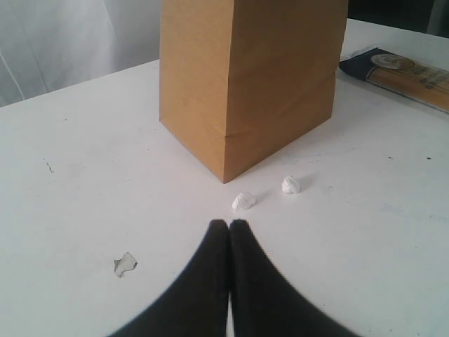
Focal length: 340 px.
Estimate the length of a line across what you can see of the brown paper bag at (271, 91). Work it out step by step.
True span ~ 23.2 cm
Opposite edges: (161, 91), (333, 91)
Span in the image = 333 - 161 = 172 px
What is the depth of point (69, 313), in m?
0.287
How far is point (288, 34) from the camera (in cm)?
35.7
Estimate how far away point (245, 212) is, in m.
0.368
